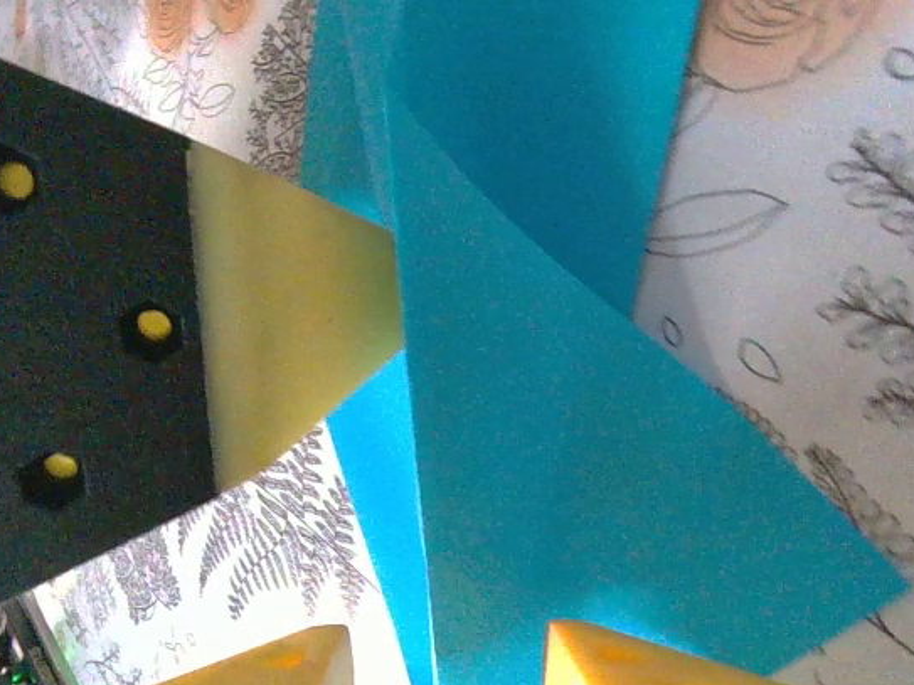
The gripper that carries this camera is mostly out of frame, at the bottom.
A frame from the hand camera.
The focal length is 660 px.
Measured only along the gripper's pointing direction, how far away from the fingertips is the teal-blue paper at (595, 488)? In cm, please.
1.0 centimetres
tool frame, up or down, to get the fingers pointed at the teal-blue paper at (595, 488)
up
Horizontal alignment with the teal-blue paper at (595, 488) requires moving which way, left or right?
right
